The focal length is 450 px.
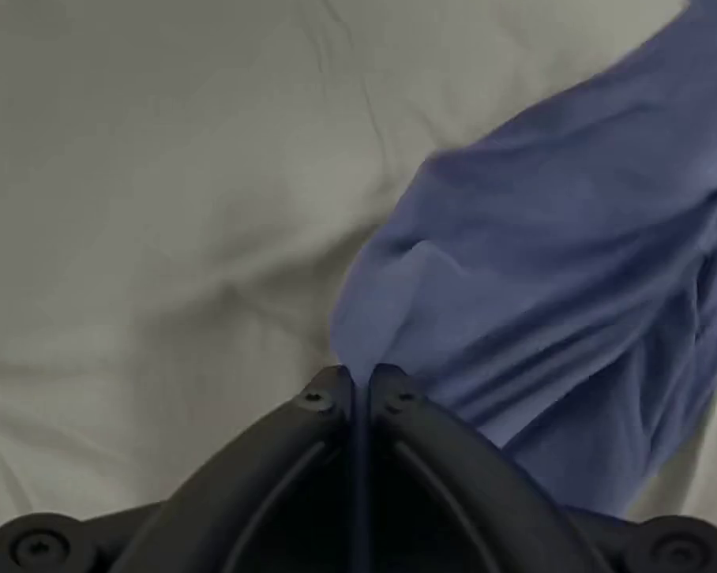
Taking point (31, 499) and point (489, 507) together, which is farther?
point (31, 499)

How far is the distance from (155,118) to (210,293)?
0.154m

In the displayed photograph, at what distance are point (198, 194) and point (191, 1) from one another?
250mm

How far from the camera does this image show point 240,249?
27.2 centimetres

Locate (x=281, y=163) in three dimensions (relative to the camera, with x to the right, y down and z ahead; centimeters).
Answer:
(-5.4, -8.4, 30.1)

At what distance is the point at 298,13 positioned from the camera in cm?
37.8

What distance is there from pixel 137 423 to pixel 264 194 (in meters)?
0.163

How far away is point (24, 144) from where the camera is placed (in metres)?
0.280

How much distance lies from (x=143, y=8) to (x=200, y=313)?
0.338m

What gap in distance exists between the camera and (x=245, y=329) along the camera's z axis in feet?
0.827

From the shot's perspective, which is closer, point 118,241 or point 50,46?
point 118,241

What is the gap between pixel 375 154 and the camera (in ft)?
1.028

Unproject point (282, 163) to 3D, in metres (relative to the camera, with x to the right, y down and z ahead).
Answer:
(-0.053, -0.084, 0.301)

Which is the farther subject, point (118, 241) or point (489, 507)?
point (118, 241)

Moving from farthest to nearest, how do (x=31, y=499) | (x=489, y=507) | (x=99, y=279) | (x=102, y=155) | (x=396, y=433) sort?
(x=102, y=155)
(x=99, y=279)
(x=31, y=499)
(x=396, y=433)
(x=489, y=507)

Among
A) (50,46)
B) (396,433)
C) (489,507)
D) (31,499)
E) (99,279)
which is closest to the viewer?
(489,507)

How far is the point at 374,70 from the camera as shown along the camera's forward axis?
35.1cm

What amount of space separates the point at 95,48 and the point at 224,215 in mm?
238

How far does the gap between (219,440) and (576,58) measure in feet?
1.567

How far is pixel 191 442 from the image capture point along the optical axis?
0.731 ft

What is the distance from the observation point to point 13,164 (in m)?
0.272

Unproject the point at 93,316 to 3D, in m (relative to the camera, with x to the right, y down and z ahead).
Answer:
(-0.156, 0.025, 0.241)

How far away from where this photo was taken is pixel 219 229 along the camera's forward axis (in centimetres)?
27.5
